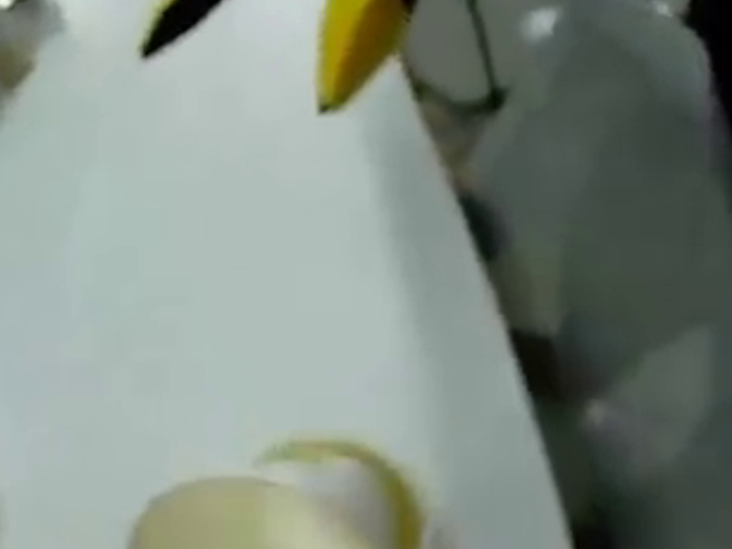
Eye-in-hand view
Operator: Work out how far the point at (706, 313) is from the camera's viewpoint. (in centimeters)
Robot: 19.4
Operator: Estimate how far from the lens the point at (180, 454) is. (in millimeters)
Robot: 260
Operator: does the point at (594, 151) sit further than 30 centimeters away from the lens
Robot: nope
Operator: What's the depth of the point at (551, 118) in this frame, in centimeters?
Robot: 24.5
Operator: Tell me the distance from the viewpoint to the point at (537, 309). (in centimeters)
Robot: 28.3
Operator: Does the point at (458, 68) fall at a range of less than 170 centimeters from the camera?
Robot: yep
